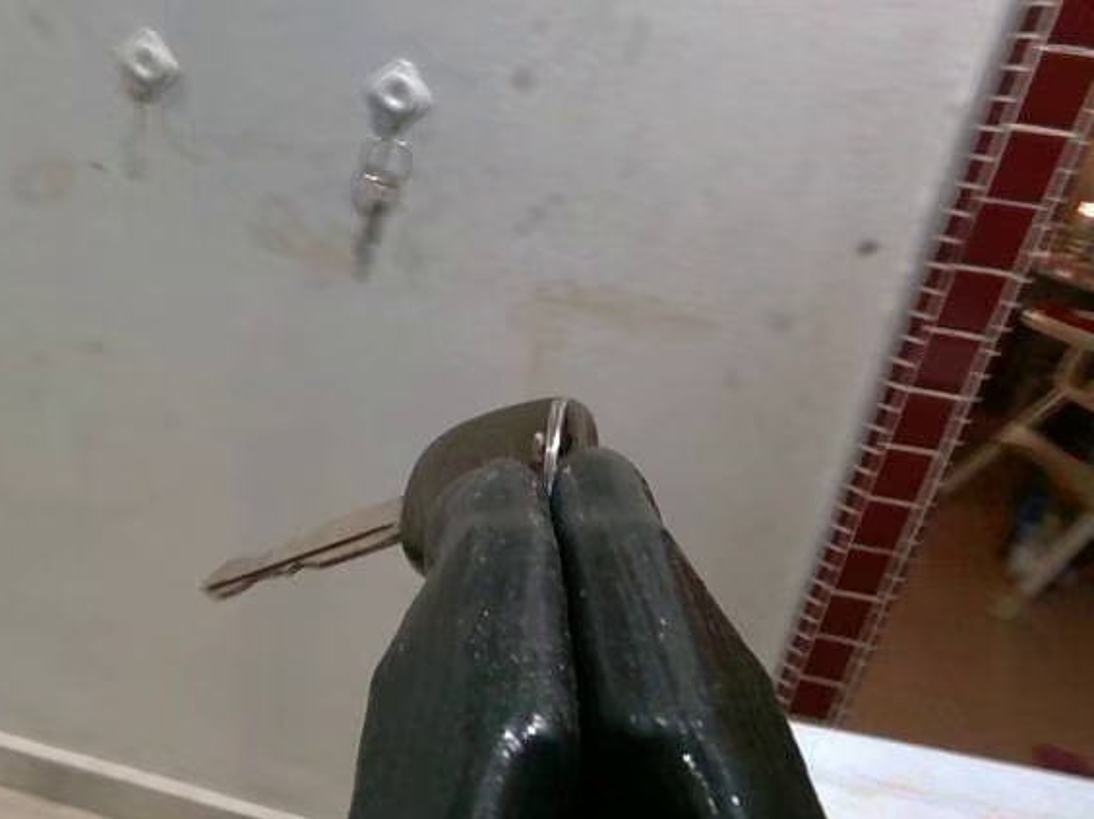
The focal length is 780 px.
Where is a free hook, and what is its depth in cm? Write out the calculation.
Pixel: (148, 59)
Endpoints: (125, 38), (164, 91)
Size in pixels = √((164 - 125)² + (91 - 38)²) = 66 px
True size ≈ 5.8 cm
Distance = focal length · true size / size in pixels = 780 · 5.8 / 66 = 68.5 cm
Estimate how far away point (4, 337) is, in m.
0.849
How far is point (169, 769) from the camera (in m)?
0.988
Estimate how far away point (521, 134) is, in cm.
65.5
